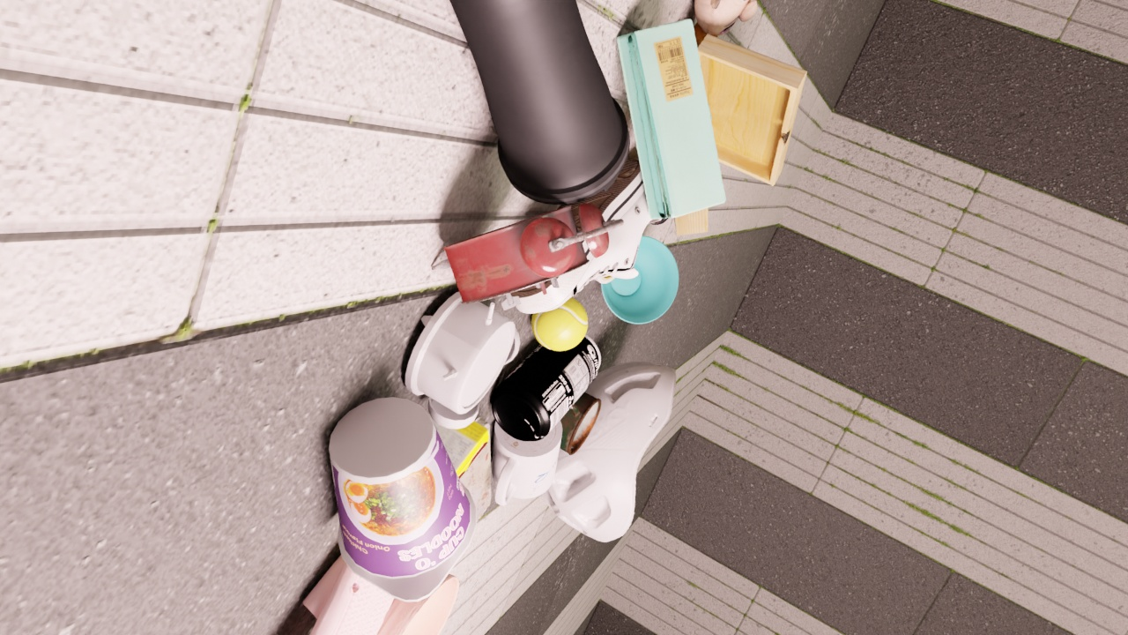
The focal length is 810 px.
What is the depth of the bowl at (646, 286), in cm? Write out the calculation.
Edges: (671, 251), (615, 316)
Physical span across the line of sight ≈ 12.0 cm
Apparent span = √((671 − 615)² + (316 − 251)²) = 86 px
Depth = focal length × physical span / apparent span = 810 × 12.0 / 86 = 113.0 cm
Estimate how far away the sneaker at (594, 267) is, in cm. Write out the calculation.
Edges: (505, 308), (643, 176)
Physical span across the line of sight ≈ 19.6 cm
Apparent span = √((643 − 505)² + (308 − 176)²) = 191 px
Depth = focal length × physical span / apparent span = 810 × 19.6 / 191 = 83.1 cm
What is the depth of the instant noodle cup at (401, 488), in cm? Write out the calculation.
Edges: (401, 397), (401, 599)
Physical span across the line of sight ≈ 16.6 cm
Apparent span = 599 − 397 = 202 px
Depth = focal length × physical span / apparent span = 810 × 16.6 / 202 = 66.6 cm
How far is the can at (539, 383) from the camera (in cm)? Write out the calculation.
Edges: (589, 338), (504, 431)
Physical span across the line of sight ≈ 15.3 cm
Apparent span = √((589 − 504)² + (431 − 338)²) = 126 px
Depth = focal length × physical span / apparent span = 810 × 15.3 / 126 = 98.4 cm
